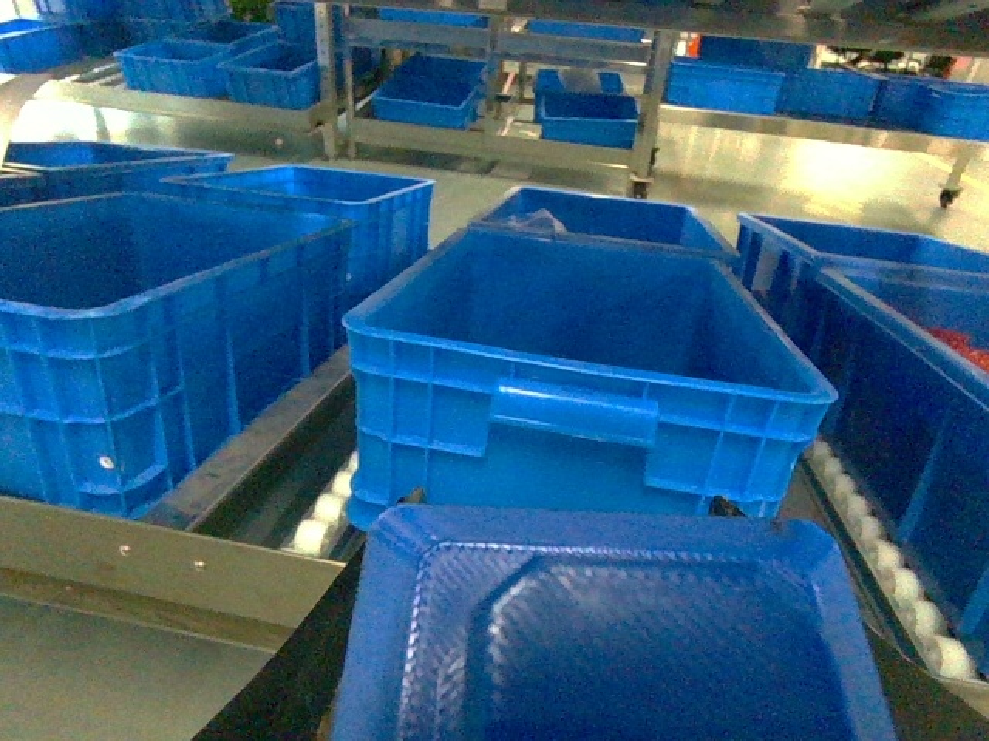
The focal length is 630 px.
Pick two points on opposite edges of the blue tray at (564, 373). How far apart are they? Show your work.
Real size ≈ 30.5 cm
Edge pixels: (355, 379), (811, 367)
Size in pixels = √((811 − 355)² + (379 − 367)²) = 456 px
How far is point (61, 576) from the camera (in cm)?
45.1
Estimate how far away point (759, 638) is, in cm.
6.2
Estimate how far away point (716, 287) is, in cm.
69.9
